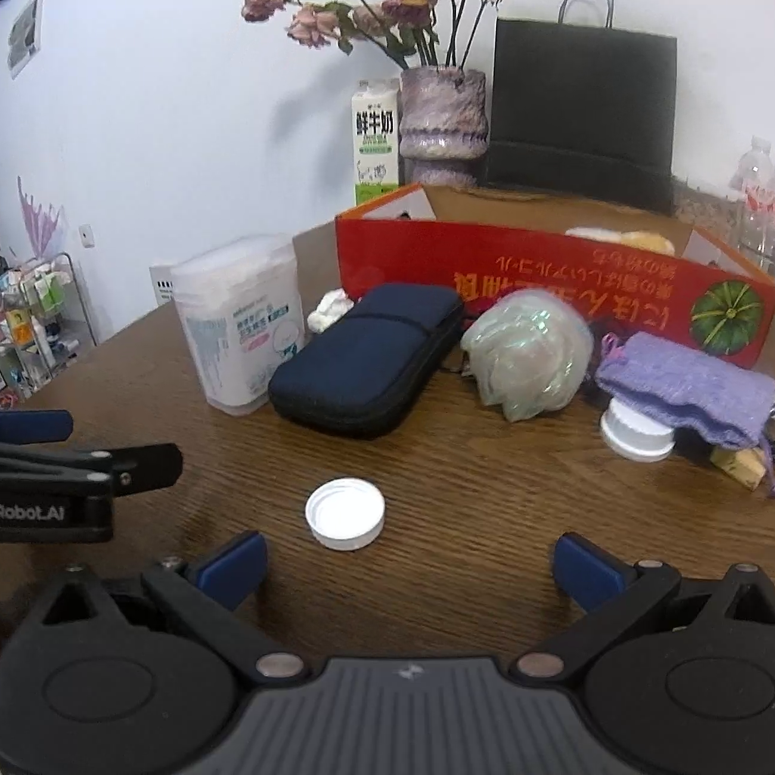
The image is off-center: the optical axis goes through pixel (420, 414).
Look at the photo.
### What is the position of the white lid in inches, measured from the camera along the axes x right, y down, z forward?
(4.2, 0.0, 7.5)

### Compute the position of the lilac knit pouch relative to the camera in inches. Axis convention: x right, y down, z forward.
(5.4, -0.8, 7.4)

